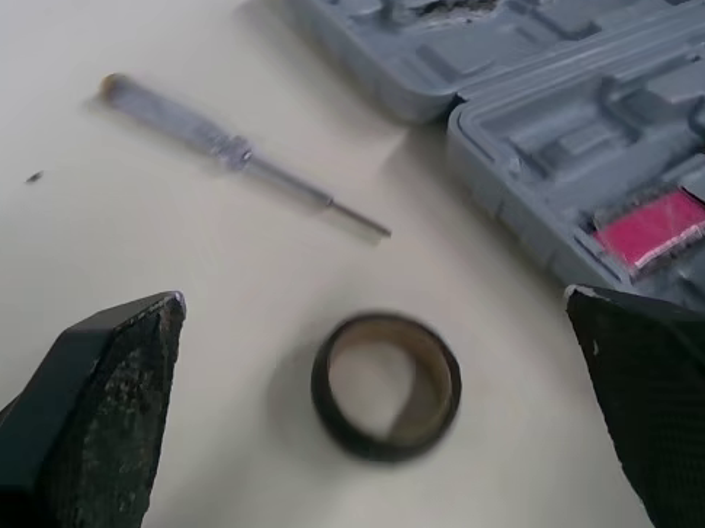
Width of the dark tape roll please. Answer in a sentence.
To grasp the dark tape roll, the gripper must open about 3.8 cm.
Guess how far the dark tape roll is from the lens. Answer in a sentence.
The camera sees the dark tape roll at a depth of 14.2 cm.
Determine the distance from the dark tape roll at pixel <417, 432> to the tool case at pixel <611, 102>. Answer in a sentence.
Measured in 3D, the distance from the dark tape roll at pixel <417, 432> to the tool case at pixel <611, 102> is 16.3 cm.
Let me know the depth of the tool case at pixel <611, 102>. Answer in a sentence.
Measured from the camera, the tool case at pixel <611, 102> is 22.7 cm away.
